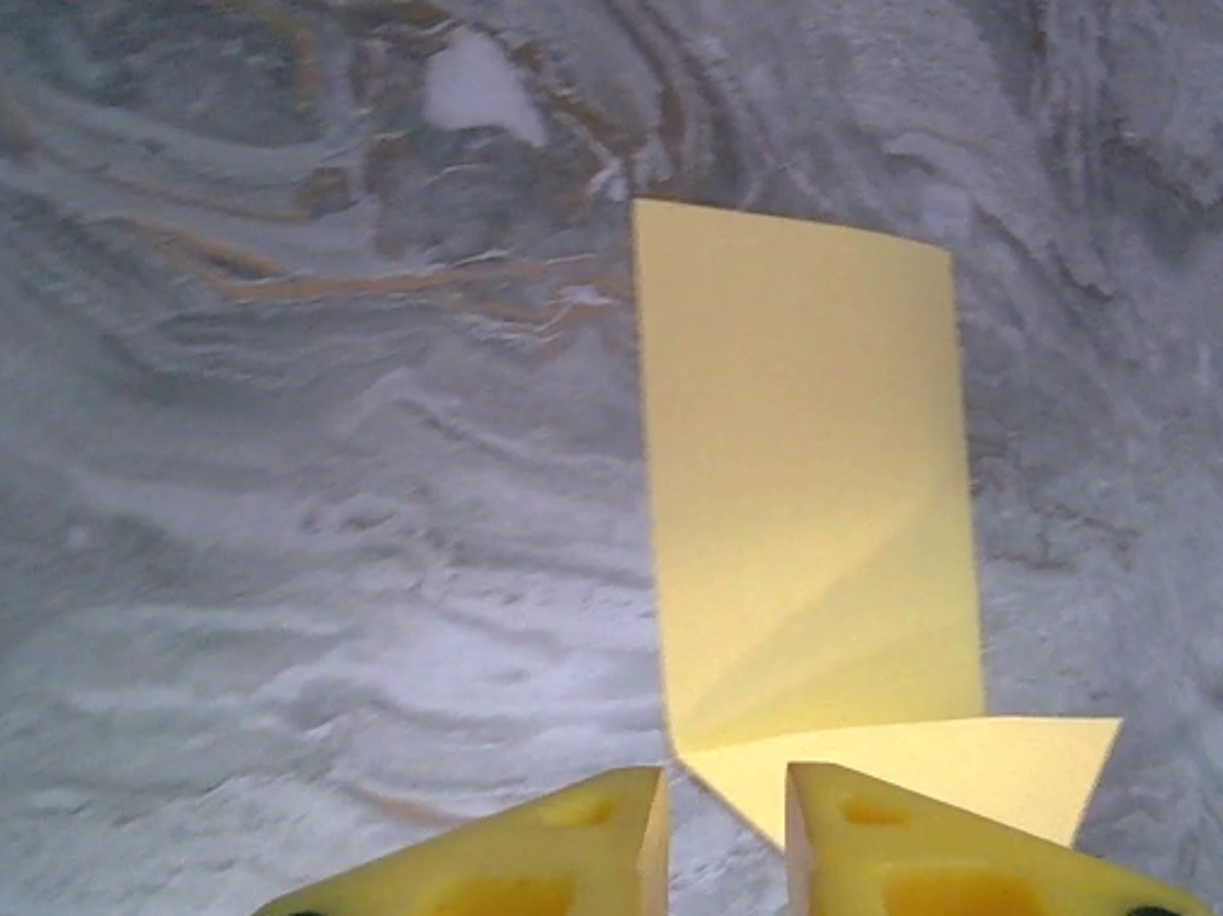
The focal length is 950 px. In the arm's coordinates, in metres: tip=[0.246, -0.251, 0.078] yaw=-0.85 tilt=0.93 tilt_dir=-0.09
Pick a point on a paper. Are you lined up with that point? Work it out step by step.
Paper: pixel (802, 359)
Where the gripper would land if lowered vertically: (416, 740)
Error right in the picture ≈ 0.083 m
Error up in the picture ≈ 0.071 m
Picture right, in the arm's axes = (cos(yaw), sin(yaw)) = (cos(-0.85), sin(-0.85)) = (0.660, -0.751)
Picture up, in the arm's axes = (-sin(yaw), cos(yaw)) = (0.751, 0.660)
Move = error right × picture right + error up × picture up = 0.083 × (0.660, -0.751) + 0.071 × (0.751, 0.660) = (0.108, -0.015) m
Goal = tip + move = (0.246, -0.251) + (0.108, -0.015) = (0.354, -0.266) m
Distance to move = √(0.108² + (-0.015)²) = 0.109 m
Lined up (within 0.02 m)? 0.109 ≥ 0.02, so no
